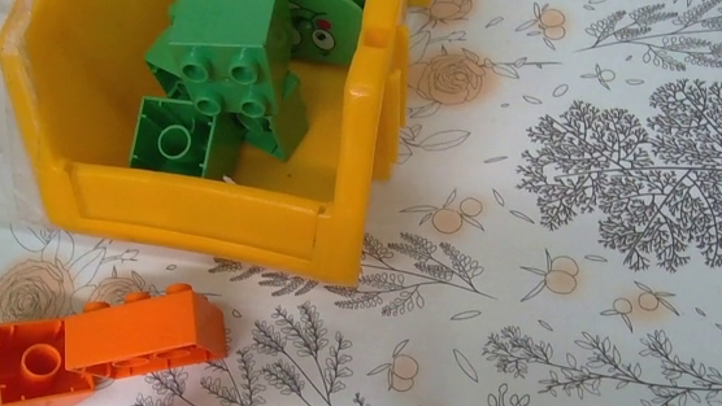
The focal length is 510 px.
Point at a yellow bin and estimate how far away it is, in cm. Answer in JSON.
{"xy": [78, 34], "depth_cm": 17.5}
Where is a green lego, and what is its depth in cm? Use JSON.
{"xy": [179, 140], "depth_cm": 19.6}
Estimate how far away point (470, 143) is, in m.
0.210
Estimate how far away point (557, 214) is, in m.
0.196
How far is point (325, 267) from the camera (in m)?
0.168
